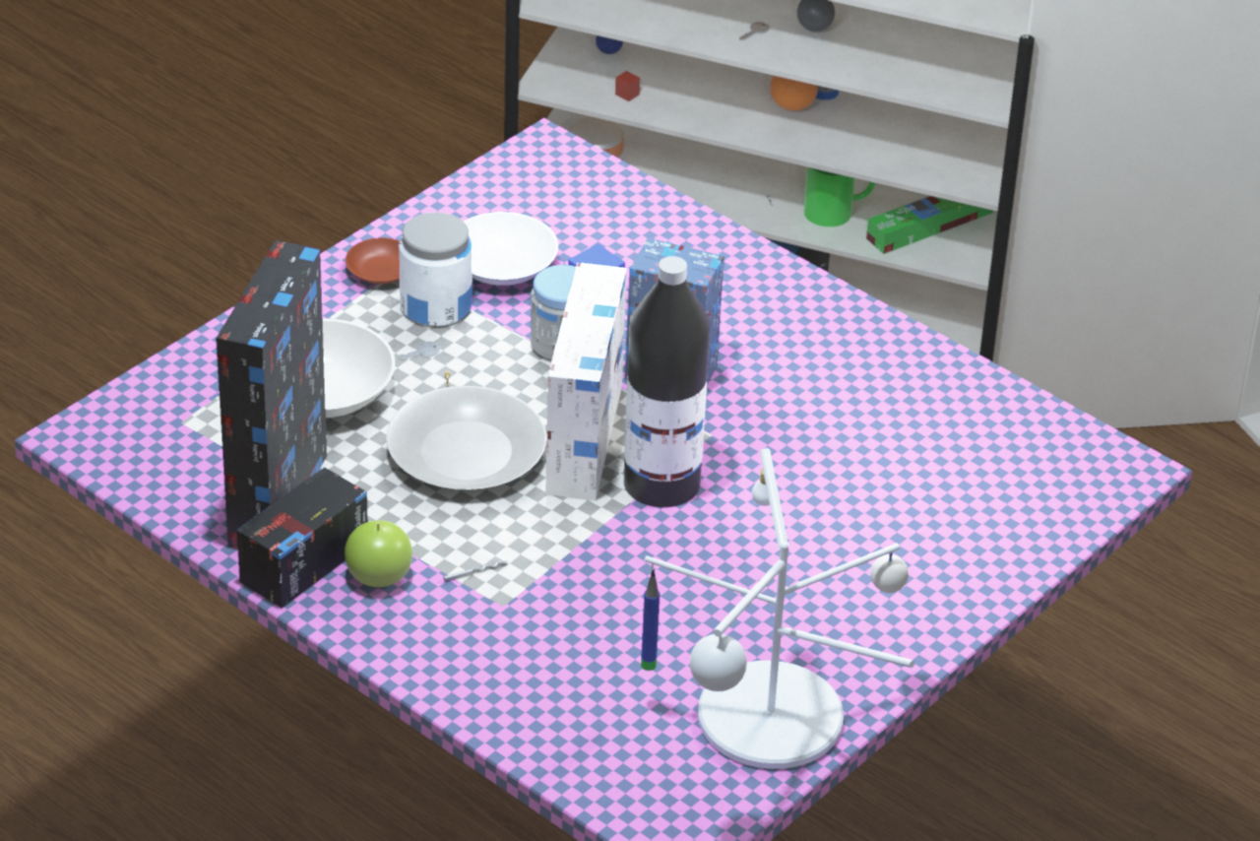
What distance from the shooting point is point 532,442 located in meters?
3.890

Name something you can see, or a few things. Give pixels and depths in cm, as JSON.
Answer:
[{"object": "box", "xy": [300, 537], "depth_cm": 366.1}]

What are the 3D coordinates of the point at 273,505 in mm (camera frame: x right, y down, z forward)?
(-388, 93, 3699)

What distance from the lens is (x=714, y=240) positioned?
422.4 centimetres

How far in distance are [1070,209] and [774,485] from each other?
1.626m

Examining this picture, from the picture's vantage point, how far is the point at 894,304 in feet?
17.161

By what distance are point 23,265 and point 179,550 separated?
1841mm

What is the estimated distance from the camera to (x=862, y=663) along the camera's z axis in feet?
11.983

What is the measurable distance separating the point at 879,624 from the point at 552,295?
58.4 cm

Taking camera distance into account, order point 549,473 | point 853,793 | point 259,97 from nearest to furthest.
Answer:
point 549,473
point 853,793
point 259,97

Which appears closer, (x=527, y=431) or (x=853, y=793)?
(x=527, y=431)

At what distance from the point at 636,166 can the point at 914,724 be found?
1.025 m

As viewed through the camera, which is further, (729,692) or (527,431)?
(527,431)

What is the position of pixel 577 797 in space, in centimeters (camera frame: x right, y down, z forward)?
(-5.4, 38.6, 348.7)

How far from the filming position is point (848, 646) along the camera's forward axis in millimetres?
3421

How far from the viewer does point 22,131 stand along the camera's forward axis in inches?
227.30

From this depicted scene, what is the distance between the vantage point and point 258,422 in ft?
11.907

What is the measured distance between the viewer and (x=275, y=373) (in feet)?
11.885
